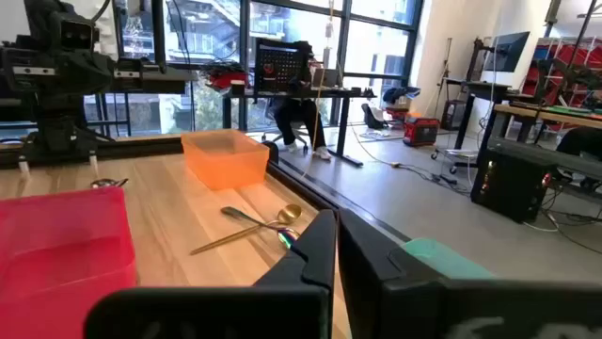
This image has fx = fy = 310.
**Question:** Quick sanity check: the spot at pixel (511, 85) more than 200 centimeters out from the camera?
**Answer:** Yes.

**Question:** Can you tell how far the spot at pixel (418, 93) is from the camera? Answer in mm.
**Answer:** It's roughly 5071 millimeters from the lens.

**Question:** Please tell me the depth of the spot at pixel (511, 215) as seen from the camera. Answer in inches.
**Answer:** Depth: 98 inches.

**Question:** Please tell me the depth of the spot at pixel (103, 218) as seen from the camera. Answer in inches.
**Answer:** The camera is 15 inches from the spot at pixel (103, 218).

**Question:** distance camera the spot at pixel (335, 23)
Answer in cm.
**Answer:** The spot at pixel (335, 23) sits about 427 centimeters away.

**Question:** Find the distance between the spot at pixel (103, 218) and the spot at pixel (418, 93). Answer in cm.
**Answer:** Roughly 531 centimeters in a straight line.

